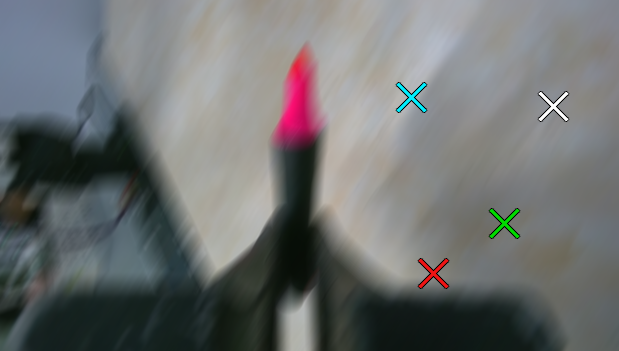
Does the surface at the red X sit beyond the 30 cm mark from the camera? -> No.
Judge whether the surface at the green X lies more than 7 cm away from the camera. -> Yes.
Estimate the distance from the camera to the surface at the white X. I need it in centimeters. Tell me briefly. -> 12 cm.
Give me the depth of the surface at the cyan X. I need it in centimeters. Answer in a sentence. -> That's 16 cm.
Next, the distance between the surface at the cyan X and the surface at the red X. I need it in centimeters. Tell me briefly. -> 9 cm
